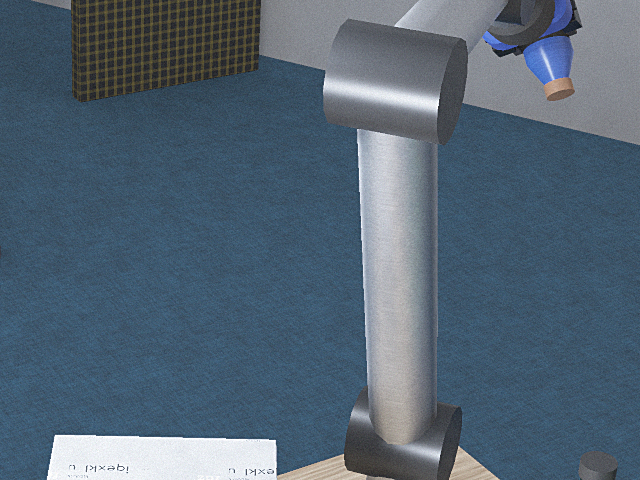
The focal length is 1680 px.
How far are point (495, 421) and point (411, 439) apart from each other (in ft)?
4.944

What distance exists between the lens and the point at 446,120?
1217 millimetres

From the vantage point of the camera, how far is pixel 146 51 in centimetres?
416.1

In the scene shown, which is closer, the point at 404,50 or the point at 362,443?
the point at 404,50

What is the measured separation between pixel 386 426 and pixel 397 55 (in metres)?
0.391

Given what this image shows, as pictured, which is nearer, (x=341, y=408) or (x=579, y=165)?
(x=341, y=408)

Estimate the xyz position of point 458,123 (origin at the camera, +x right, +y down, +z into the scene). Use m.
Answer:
(0.341, -0.287, 4.134)

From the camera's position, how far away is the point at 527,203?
3745 millimetres

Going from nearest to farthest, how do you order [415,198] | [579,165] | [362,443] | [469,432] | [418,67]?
[418,67], [415,198], [362,443], [469,432], [579,165]

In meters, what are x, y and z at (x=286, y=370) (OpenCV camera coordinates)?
(-0.061, 0.237, 3.056)

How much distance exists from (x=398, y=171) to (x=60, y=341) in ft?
6.384

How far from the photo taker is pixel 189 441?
1289mm

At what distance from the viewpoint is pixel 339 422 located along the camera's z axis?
2.912 meters

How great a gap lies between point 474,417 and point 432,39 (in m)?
1.816

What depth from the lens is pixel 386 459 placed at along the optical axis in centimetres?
147.0

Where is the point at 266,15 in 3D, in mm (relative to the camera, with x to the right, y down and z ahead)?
(-141, -591, 4424)

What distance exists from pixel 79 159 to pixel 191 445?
260.0cm

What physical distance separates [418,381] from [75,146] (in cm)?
258.1

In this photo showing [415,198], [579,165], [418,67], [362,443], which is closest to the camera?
[418,67]

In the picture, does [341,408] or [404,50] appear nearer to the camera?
[404,50]

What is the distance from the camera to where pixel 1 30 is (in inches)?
178.63

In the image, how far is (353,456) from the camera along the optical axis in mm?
1482

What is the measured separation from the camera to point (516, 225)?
11.950ft
